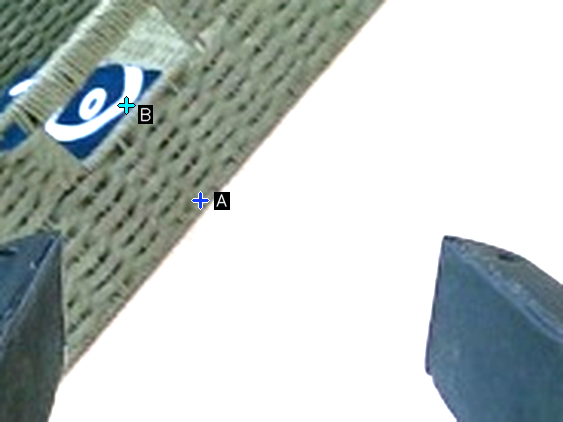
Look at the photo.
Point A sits 0.366 m from the camera.
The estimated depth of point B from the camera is 0.358 m.
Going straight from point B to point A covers 0.066 m.
